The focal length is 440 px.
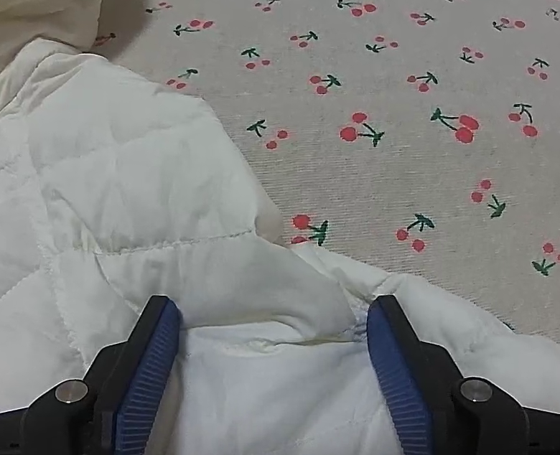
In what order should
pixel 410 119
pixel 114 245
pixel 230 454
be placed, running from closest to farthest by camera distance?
pixel 230 454 → pixel 114 245 → pixel 410 119

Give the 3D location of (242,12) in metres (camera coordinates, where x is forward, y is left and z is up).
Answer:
(0.222, 0.021, 0.118)

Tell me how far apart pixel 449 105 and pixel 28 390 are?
0.193 metres

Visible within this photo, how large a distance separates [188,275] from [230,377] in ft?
0.100

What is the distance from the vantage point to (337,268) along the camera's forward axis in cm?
11.6

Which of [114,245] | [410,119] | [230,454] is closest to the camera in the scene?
[230,454]

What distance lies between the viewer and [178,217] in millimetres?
125

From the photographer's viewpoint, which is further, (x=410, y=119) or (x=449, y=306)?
(x=410, y=119)

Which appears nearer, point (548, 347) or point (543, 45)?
point (548, 347)

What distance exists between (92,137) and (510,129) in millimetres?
172

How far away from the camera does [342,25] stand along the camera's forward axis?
8.48 inches

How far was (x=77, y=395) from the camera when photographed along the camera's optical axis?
7.1 centimetres

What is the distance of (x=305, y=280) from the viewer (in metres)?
0.110

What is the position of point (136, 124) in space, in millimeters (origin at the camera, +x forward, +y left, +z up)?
(143, 49, 35)

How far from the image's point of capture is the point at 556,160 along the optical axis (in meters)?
0.166

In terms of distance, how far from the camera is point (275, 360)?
100 millimetres

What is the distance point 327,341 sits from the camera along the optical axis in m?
0.106

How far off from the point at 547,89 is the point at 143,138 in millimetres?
190

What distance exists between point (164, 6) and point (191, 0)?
1.6 cm

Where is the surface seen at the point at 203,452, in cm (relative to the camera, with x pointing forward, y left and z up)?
(8.7, 1.6, -4.9)

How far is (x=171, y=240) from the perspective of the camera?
12.2 centimetres

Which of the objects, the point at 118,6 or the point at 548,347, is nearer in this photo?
the point at 548,347

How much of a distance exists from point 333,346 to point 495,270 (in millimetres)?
78
